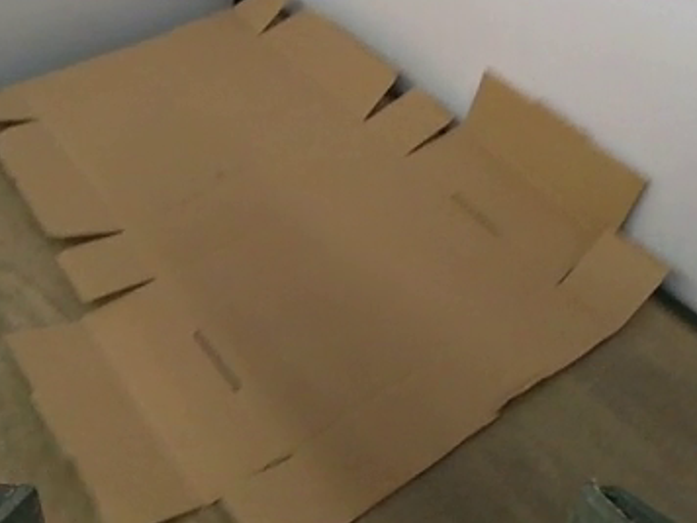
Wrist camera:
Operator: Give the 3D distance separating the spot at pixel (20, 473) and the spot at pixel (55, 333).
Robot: Around 10.5 centimeters
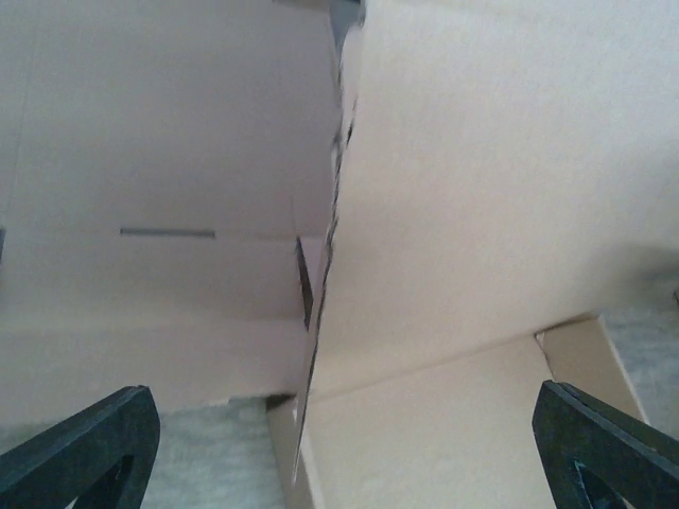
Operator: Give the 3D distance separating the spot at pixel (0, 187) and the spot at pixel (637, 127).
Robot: Around 36.2 centimeters
